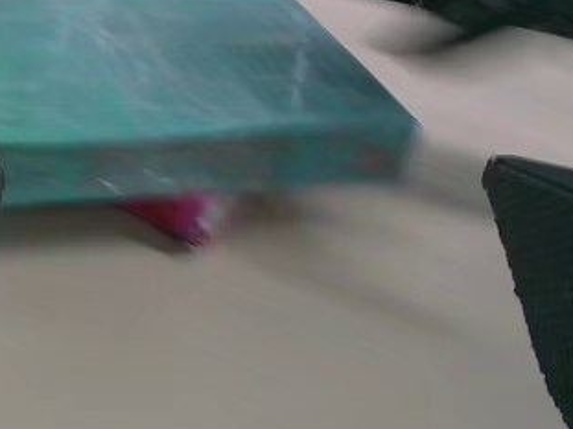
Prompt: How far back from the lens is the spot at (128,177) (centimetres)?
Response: 27.5 centimetres

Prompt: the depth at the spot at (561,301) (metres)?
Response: 0.090 metres

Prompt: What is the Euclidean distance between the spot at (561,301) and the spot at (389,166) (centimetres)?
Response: 23.9 centimetres

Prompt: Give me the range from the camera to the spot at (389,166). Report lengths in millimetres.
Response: 327 millimetres

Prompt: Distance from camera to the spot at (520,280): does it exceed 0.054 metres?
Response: yes

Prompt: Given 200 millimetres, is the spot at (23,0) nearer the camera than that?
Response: no

